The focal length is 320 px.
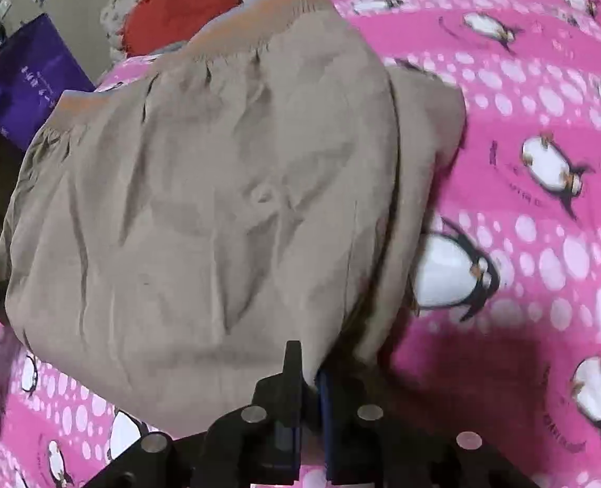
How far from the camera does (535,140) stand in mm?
154

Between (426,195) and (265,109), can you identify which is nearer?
(426,195)

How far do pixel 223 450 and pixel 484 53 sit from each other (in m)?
0.270

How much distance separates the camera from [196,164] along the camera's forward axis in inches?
6.16

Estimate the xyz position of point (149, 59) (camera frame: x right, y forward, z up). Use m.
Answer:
(-0.266, 0.463, 0.333)

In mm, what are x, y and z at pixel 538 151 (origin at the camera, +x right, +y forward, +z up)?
(144, 153, 59)

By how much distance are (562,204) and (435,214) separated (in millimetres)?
84

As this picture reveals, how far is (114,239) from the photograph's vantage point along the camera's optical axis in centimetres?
15.1

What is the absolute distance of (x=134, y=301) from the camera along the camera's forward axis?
13.5cm

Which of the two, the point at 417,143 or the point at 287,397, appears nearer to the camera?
the point at 287,397

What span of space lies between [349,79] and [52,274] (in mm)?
196

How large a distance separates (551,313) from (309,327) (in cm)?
12.4

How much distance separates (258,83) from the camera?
0.545ft

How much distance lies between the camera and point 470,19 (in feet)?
0.640

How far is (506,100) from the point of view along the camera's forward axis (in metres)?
0.163

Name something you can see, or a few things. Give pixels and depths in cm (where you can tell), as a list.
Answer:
- sheet (562, 274): 12.9 cm
- gathered elastic waistband (246, 48): 17.8 cm
- red cushion (184, 1): 58.5 cm
- purple bag (20, 84)

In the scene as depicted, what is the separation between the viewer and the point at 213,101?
168 mm
